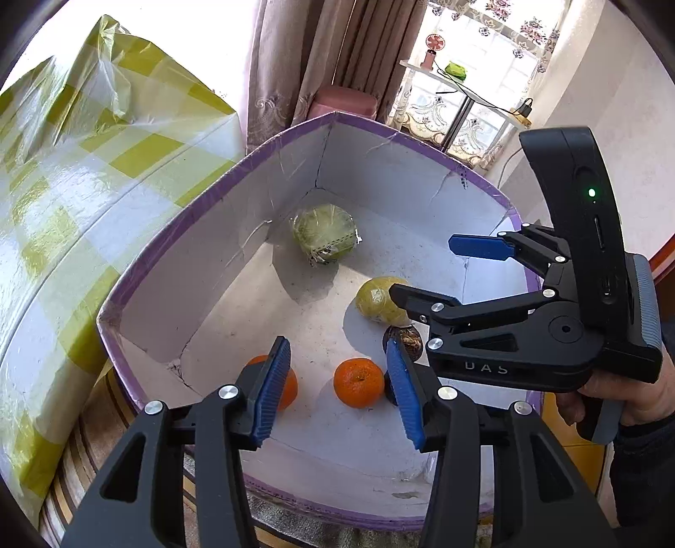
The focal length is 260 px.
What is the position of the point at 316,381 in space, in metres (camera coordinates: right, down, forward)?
(-0.020, 0.086, 0.209)

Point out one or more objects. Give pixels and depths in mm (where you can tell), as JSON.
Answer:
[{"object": "wrapped yellow-green fruit", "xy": [377, 299], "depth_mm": 231}, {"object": "small side table", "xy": [468, 95], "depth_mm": 729}, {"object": "orange", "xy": [360, 382], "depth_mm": 187}, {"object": "yellow checked plastic cloth", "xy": [76, 177]}, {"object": "pink stool", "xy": [344, 100], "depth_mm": 899}, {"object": "wrapped green fruit", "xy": [324, 233], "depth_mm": 252}]

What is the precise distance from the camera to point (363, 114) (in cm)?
93.2

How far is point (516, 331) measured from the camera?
0.091 m

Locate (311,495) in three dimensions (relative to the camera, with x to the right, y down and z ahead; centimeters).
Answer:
(-1.2, 9.4, 8.4)

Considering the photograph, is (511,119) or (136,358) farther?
(511,119)

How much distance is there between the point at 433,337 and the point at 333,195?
0.263 metres

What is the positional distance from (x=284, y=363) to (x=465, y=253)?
17.0 cm

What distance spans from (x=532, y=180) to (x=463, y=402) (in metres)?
1.339

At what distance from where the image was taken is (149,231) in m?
0.123

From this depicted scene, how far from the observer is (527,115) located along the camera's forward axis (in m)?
0.791

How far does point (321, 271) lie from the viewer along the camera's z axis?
0.271m

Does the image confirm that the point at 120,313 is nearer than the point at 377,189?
Yes

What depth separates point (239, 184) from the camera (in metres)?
0.170

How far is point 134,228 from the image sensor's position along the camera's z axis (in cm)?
12.1

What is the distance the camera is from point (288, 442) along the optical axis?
0.573 ft

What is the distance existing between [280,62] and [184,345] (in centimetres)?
97.6

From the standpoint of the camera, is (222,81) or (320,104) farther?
(320,104)
